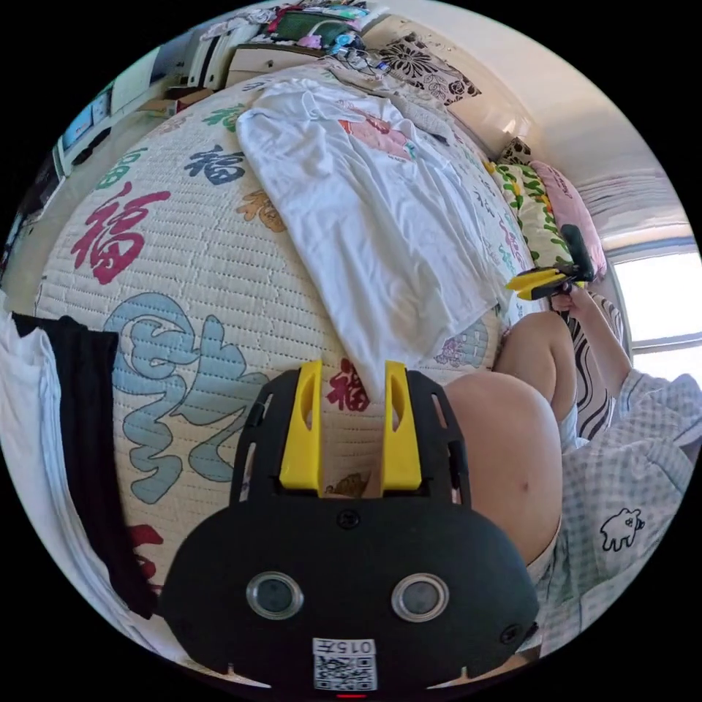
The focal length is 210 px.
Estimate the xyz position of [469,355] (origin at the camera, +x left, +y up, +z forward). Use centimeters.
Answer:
(-18.0, 0.2, 29.3)

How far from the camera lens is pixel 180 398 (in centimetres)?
12.6

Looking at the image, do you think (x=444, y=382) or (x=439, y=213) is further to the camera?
(x=439, y=213)

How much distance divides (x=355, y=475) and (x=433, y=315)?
0.214 m

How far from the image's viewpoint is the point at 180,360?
129 millimetres

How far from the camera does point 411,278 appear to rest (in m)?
0.244

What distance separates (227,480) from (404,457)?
15.8cm

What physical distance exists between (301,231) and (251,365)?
0.455 feet

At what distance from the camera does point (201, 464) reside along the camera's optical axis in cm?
12.6

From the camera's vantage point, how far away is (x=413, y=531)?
41mm

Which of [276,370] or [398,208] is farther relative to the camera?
[398,208]

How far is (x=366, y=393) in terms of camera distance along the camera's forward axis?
0.199 m

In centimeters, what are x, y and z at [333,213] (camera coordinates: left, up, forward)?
(2.3, 16.2, 19.9)

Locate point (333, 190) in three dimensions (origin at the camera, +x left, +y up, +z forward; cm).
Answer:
(2.5, 20.2, 20.1)

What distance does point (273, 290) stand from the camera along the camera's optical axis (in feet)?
0.550

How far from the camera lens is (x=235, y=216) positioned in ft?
0.499

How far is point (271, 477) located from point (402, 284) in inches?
9.23

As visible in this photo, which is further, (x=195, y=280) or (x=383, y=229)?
(x=383, y=229)

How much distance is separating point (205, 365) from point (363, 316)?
0.154 meters

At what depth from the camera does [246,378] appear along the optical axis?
154mm

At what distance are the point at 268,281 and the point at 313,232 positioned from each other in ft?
0.235

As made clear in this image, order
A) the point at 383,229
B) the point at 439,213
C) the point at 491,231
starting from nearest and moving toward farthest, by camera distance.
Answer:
1. the point at 383,229
2. the point at 439,213
3. the point at 491,231

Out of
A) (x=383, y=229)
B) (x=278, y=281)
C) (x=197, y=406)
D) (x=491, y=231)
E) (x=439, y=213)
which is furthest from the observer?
(x=491, y=231)
